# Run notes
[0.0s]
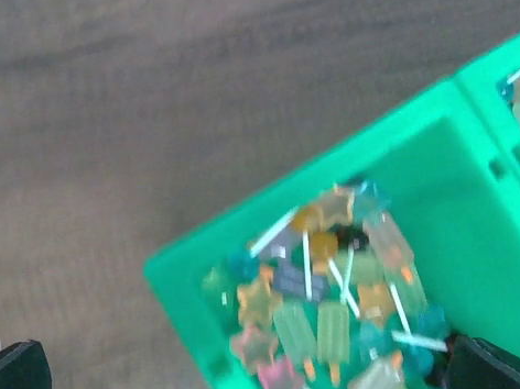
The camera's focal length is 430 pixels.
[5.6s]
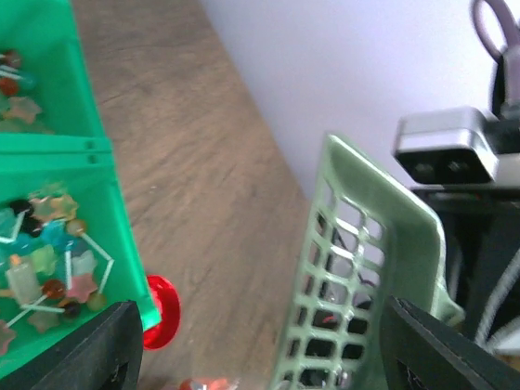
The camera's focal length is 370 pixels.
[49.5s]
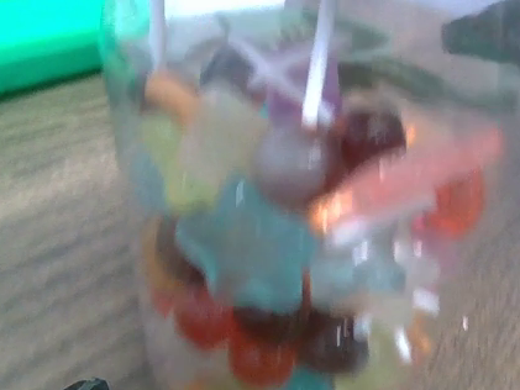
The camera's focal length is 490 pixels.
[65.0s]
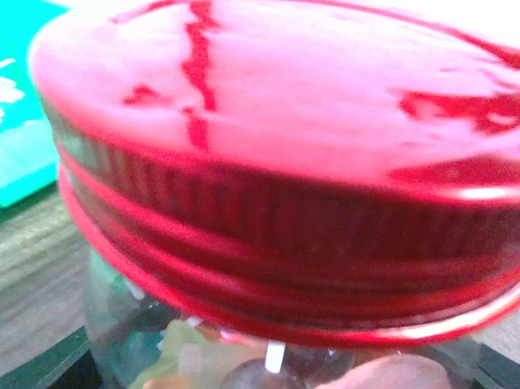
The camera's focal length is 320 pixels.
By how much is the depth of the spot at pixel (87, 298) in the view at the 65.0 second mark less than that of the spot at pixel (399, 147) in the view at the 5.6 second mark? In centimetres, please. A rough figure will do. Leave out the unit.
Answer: 5
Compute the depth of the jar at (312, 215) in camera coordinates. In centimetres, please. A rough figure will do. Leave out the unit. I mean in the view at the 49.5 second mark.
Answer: 7
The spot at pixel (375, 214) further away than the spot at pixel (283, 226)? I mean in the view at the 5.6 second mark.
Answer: No.
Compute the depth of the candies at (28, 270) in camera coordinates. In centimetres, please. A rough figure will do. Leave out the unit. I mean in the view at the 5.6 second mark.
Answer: 25
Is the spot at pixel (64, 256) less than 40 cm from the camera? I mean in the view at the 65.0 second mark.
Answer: Yes.
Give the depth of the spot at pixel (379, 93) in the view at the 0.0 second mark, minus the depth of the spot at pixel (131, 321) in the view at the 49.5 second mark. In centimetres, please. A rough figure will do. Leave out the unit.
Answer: 9
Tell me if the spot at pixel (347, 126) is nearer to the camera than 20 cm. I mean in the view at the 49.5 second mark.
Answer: Yes.
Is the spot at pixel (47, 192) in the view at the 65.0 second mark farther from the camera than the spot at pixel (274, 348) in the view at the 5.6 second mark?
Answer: No.
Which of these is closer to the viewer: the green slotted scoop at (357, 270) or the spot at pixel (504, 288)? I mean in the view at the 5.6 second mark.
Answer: green slotted scoop at (357, 270)
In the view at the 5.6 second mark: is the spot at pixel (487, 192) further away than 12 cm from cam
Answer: Yes.
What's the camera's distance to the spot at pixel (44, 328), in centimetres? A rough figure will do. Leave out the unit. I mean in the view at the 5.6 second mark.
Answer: 25
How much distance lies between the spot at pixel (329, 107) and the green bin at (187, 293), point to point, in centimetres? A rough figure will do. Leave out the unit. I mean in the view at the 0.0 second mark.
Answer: 14
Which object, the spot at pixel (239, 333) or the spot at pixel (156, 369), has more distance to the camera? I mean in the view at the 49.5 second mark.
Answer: spot at pixel (156, 369)
